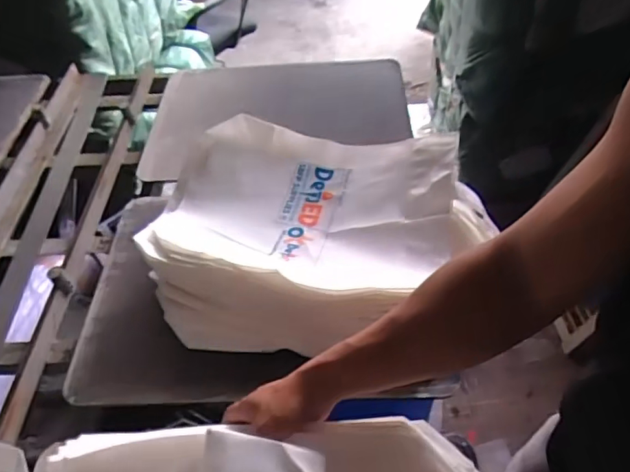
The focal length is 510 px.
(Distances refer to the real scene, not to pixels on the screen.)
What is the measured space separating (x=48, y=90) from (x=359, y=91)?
0.76 metres

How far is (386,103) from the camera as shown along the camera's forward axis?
4.378 feet

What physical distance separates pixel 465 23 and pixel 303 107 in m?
0.75

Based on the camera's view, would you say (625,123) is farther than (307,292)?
No

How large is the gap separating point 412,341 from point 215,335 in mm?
342

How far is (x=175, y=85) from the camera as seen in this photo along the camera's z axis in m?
1.16

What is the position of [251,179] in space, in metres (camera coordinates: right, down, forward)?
(-0.103, -0.092, 0.826)

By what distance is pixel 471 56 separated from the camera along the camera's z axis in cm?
159.8

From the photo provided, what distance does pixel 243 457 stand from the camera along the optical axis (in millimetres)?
496

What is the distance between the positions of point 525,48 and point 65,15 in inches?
51.45

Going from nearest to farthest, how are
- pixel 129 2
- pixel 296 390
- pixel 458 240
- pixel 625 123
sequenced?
1. pixel 625 123
2. pixel 296 390
3. pixel 458 240
4. pixel 129 2

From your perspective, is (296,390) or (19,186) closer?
(296,390)

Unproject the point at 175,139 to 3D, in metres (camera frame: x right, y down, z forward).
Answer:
(-0.298, -0.207, 1.089)

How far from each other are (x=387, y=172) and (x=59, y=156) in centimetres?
72.7

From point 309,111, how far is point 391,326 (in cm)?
90.3

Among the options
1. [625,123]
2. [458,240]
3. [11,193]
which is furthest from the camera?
[11,193]

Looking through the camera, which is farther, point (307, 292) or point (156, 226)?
point (156, 226)

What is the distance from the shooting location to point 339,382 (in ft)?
1.67

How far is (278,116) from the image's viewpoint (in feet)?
4.14

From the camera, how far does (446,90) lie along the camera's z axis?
211.5 centimetres

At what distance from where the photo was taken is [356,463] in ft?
1.66

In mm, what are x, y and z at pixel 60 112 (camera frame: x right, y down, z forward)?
(-580, -281, 1159)

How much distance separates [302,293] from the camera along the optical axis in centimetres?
66.3
